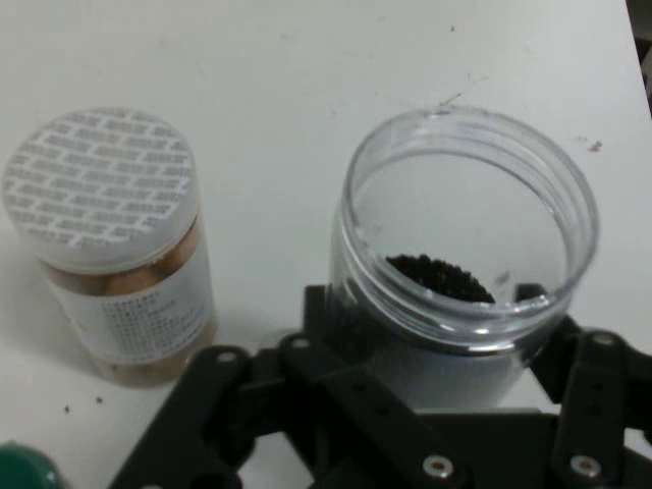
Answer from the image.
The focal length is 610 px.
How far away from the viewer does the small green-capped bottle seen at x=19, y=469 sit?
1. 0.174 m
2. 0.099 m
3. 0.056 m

1

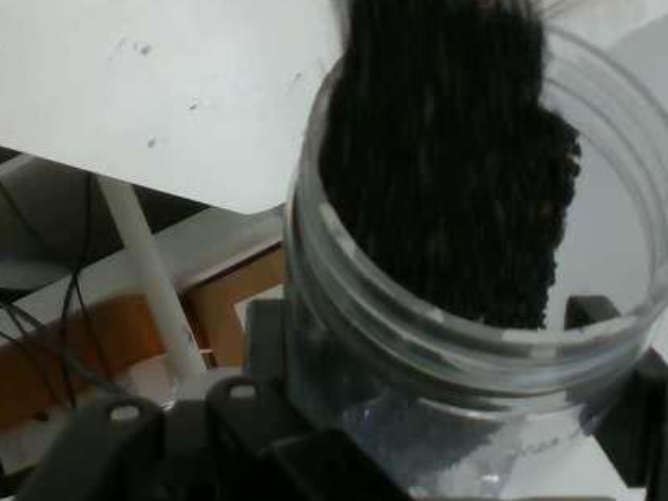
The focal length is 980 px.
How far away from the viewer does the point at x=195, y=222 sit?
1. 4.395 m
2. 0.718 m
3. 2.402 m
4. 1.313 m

4

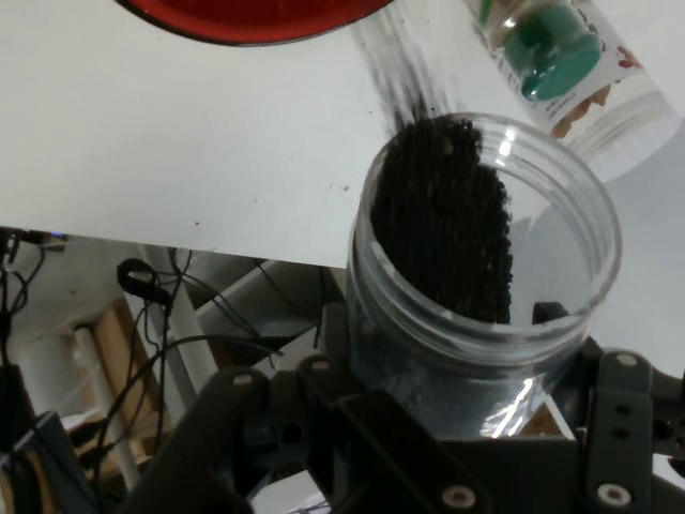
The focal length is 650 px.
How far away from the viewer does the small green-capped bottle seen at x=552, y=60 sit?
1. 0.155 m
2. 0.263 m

2

